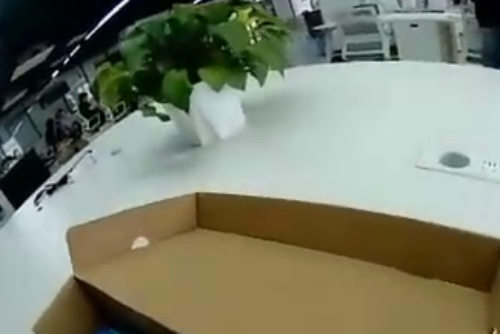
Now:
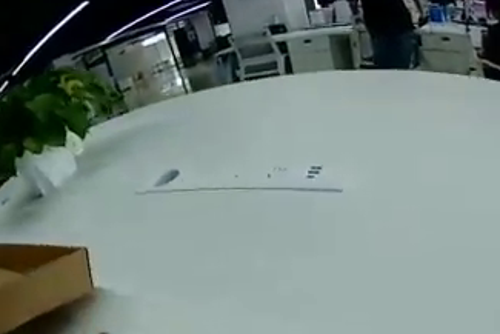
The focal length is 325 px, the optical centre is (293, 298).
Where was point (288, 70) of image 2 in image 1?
[393, 52]
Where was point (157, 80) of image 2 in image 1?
hidden
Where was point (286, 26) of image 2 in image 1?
[379, 8]
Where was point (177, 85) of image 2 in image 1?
hidden
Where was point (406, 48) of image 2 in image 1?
out of view
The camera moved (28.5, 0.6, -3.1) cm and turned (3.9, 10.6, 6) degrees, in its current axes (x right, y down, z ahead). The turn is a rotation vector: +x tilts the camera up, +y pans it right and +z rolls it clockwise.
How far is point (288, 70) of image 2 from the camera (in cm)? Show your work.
Match in image 1: (393, 52)
Lens distortion: too large to triangulate
Depth ~ 253.1 cm
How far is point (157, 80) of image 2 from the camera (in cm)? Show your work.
Match in image 1: hidden, so can't triangulate
Depth ~ 472.3 cm
